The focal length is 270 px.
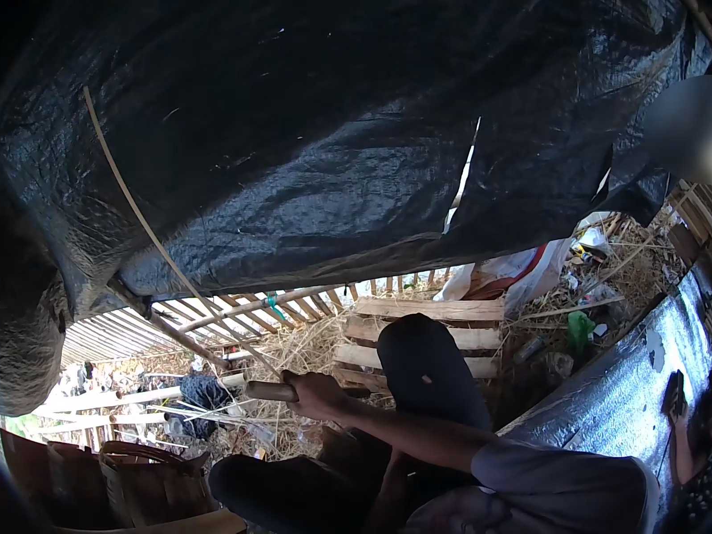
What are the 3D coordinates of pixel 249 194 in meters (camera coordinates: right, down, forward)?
(-0.222, -0.148, 0.523)

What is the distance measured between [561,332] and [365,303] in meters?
1.01

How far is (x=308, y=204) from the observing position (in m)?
0.49

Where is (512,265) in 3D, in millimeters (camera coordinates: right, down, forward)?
(610, -6, 943)

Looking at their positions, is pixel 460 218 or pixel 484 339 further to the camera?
pixel 484 339

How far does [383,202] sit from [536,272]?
0.85 metres

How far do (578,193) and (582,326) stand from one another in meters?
0.79

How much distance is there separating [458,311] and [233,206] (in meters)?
0.83

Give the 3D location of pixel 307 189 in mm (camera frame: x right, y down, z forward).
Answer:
(-91, -143, 487)

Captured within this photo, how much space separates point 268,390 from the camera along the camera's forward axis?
15.99 inches

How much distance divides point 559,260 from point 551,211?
0.58 metres

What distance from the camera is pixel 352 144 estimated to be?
433 mm

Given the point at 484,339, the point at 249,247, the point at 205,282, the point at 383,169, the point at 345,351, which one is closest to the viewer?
the point at 383,169

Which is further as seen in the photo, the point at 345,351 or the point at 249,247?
the point at 345,351

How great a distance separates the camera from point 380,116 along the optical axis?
399mm

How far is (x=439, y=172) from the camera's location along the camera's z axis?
416mm

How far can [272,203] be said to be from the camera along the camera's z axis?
0.52 m

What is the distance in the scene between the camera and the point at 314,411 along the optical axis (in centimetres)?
39.4

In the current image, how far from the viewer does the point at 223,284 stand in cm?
66.0

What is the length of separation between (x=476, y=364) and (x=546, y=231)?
1.571 feet

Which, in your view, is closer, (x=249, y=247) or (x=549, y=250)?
(x=249, y=247)

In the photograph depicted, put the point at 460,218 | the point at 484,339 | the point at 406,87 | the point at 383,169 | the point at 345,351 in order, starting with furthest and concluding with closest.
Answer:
1. the point at 345,351
2. the point at 484,339
3. the point at 460,218
4. the point at 383,169
5. the point at 406,87

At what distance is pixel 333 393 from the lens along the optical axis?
41.4cm
